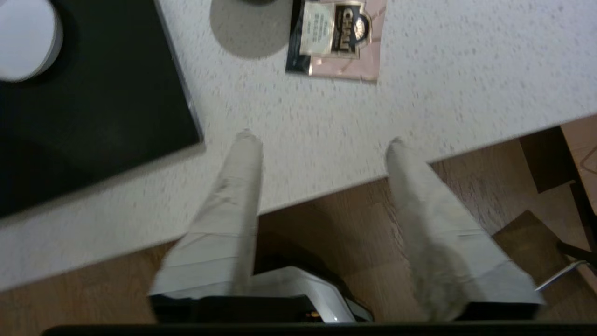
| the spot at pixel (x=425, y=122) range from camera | 28 cm |
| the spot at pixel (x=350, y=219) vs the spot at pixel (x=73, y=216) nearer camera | the spot at pixel (x=73, y=216) |
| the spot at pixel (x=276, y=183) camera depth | 29 cm |
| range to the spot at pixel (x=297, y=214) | 112 cm |
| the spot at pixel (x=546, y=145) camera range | 104 cm |
